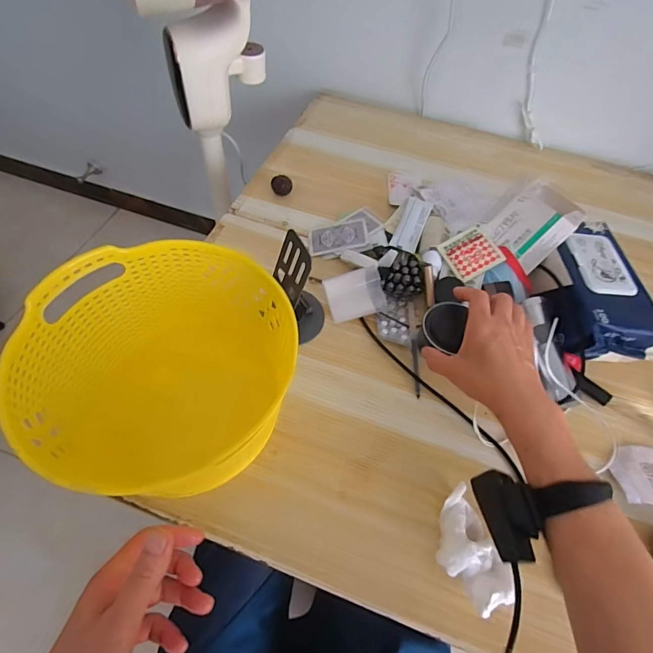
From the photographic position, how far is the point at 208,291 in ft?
1.493

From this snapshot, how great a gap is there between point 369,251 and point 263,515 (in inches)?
13.95

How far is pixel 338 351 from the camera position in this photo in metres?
0.499

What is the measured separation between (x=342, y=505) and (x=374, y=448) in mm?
66

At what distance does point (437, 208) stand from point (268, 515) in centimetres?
47.9

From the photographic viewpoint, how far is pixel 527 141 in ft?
2.475

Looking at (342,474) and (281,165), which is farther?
(281,165)

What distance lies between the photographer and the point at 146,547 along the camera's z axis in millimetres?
286

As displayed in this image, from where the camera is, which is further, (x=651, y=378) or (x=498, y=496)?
(x=651, y=378)

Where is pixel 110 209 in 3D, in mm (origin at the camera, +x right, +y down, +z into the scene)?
(-664, -359, 1242)

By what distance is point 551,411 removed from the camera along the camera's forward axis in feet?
1.114

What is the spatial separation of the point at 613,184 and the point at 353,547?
73.9cm

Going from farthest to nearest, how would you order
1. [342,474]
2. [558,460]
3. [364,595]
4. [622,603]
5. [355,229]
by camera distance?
[355,229], [342,474], [364,595], [558,460], [622,603]

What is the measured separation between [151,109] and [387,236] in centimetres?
99.7

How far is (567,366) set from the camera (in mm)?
464

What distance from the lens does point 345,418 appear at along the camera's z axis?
1.478 feet

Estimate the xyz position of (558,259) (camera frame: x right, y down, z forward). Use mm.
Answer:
(284, -82, 494)

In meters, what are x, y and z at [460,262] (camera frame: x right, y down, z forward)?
(0.175, -0.083, 0.527)

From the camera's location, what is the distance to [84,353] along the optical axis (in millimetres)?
418

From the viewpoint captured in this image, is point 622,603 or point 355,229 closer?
point 622,603

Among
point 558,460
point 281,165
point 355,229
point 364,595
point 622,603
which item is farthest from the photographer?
point 281,165

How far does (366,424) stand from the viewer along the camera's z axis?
0.448 metres

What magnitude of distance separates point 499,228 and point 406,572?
426 millimetres
